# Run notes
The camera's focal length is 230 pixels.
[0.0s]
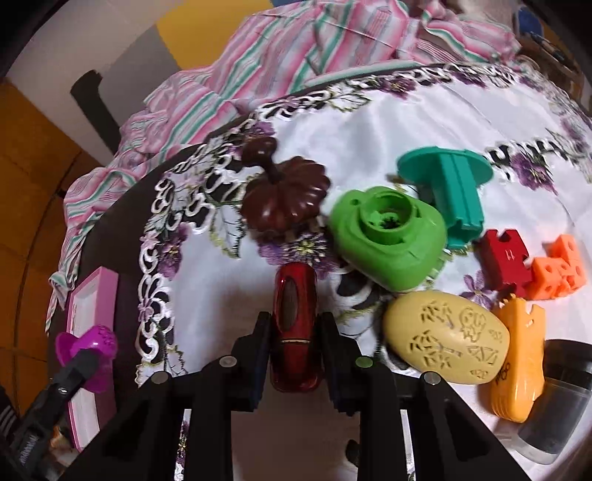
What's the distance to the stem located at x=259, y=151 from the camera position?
0.115 m
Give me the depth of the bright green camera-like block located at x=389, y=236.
0.098 m
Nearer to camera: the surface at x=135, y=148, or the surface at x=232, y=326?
the surface at x=232, y=326
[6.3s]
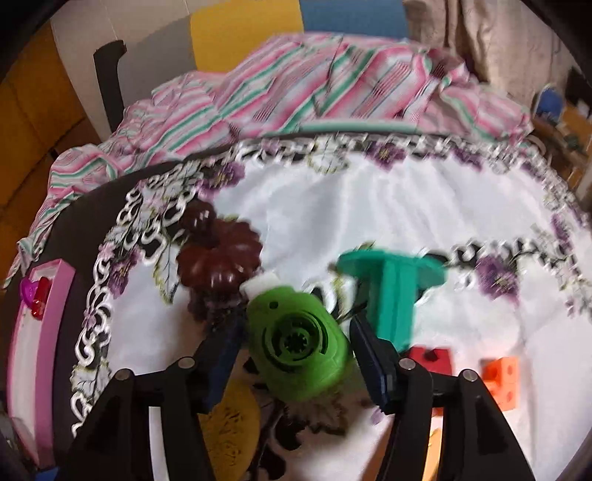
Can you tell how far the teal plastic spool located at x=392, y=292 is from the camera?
0.117 m
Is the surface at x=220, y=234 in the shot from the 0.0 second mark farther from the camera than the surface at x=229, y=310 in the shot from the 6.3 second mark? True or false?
true
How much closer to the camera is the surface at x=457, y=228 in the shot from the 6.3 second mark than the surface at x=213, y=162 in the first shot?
0.061 m
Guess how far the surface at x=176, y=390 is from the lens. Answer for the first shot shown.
0.065 m
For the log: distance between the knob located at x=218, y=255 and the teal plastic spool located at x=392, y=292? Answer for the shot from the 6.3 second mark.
0.105 m
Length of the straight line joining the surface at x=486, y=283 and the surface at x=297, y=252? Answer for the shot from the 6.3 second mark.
0.164 m
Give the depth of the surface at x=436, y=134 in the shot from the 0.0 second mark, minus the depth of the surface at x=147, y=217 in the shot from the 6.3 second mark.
-0.065 m
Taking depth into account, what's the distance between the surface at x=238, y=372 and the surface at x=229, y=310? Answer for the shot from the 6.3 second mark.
0.044 m
